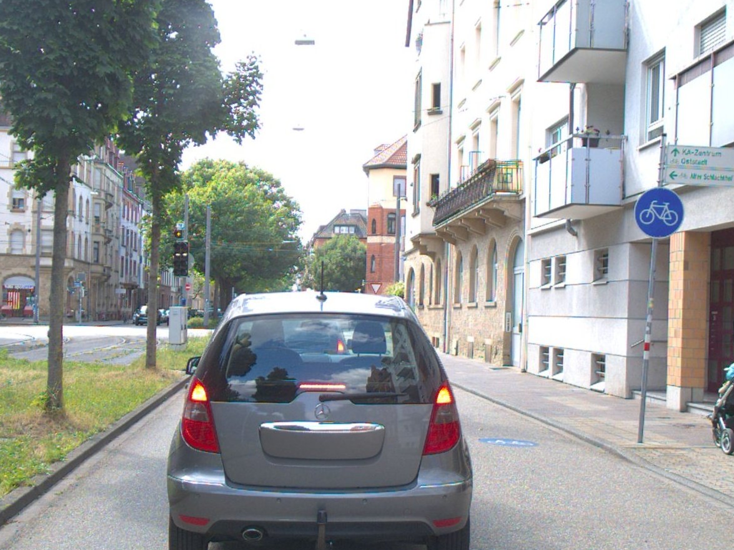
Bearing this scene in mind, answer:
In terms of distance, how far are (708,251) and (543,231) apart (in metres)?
9.08

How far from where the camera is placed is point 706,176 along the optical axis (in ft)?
40.8

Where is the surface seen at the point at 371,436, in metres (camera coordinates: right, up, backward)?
(0.02, -0.84, -5.44)

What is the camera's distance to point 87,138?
11.6 metres

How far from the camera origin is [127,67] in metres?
12.5

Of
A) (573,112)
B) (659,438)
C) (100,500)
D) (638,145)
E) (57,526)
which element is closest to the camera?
(57,526)

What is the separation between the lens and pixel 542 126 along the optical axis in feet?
85.5

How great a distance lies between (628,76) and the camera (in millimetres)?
19680

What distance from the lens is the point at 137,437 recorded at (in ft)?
38.6

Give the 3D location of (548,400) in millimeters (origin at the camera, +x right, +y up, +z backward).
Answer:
(3305, -2185, -18464)

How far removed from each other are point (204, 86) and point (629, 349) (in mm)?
9381

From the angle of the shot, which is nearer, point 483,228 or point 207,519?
point 207,519

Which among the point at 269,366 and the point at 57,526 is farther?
the point at 57,526

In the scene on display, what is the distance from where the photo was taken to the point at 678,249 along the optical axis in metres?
17.0

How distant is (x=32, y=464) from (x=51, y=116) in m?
4.05

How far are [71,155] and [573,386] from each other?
1346 centimetres

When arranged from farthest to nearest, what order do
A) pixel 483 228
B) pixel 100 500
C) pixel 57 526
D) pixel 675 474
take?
1. pixel 483 228
2. pixel 675 474
3. pixel 100 500
4. pixel 57 526

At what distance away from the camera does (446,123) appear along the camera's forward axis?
1620 inches

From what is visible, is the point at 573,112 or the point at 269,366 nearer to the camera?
the point at 269,366

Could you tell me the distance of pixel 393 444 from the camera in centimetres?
550

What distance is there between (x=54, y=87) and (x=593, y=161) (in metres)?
11.6

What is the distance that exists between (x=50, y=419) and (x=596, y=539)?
6.95 meters

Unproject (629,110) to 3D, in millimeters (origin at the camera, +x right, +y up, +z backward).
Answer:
(4985, 2973, -19482)
